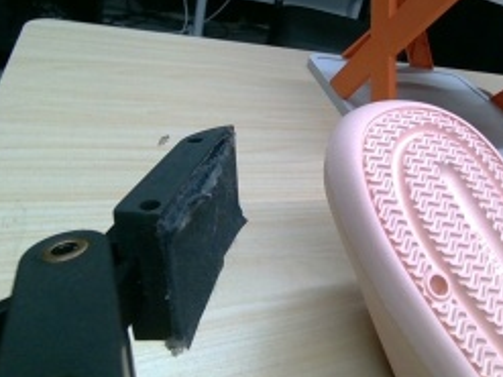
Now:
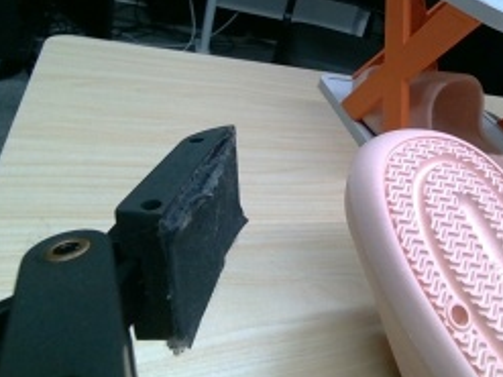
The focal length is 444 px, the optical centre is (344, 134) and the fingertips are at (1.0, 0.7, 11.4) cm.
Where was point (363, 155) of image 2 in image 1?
[342, 127]
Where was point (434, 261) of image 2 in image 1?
[413, 232]
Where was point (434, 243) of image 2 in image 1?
[413, 213]
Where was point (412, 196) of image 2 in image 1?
[391, 166]
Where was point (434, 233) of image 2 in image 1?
[414, 203]
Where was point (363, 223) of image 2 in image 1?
[340, 194]
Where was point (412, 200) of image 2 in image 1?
[391, 170]
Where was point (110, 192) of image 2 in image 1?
[91, 174]
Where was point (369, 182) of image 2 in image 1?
[347, 153]
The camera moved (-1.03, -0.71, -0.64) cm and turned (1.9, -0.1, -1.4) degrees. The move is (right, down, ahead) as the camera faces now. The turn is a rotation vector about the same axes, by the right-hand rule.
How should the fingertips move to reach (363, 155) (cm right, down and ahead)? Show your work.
Match in image 1: (342, 127)
Lens distortion: small
Without the rotation = (342, 127) rotated by (-1.9, 0.1, 1.4) degrees = (343, 142)
Parallax in x = 343 − 363 = -20 px
Pixels from centre = 343 − 344 = -1 px
Depth = (focal length × move right − pixels from centre × move ahead) ÷ parallax = (444 × (-1.03) − (-1) × (-0.64)) ÷ (-20) = (-457.32 − 0.64) ÷ (-20) = -457.96 ÷ (-20) = 22.9 cm
Right of the camera = (x − centre x) × depth ÷ focal length = (363 − 344) × 22.9 ÷ 444 = 1.0 cm
Down from the camera = (y − centre y) × depth ÷ focal length = (155 − 134) × 22.9 ÷ 444 = 1.1 cm
From the fingertips = (right, down, depth) − fingertips = (1.0, 1.1, 22.9) − (1.0, 0.7, 11.4) = (0.0, 0.4, 11.5) cm
If I closed now, would that point be between the fingertips? no
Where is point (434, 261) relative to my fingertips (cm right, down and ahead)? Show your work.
Match in image 1: (413, 232)
Lens distortion: small
Without the rotation = (413, 232) rotated by (-1.9, 0.1, 1.4) degrees = (412, 249)
Parallax in x = 412 − 434 = -22 px
Pixels from centre = 412 − 344 = 68 px
Depth = (focal length × move right − pixels from centre × move ahead) ÷ parallax = (444 × (-1.03) − 68 × (-0.64)) ÷ (-22) = (-457.32 − (-43.52)) ÷ (-22) = -413.8 ÷ (-22) = 18.8 cm
Right of the camera = (x − centre x) × depth ÷ focal length = (434 − 344) × 18.8 ÷ 444 = 3.8 cm
Down from the camera = (y − centre y) × depth ÷ focal length = (261 − 134) × 18.8 ÷ 444 = 5.4 cm
From the fingertips = (right, down, depth) − fingertips = (3.8, 5.4, 18.8) − (1.0, 0.7, 11.4) = (2.8, 4.7, 7.4) cm
If I closed now, would that point be between the fingertips? no
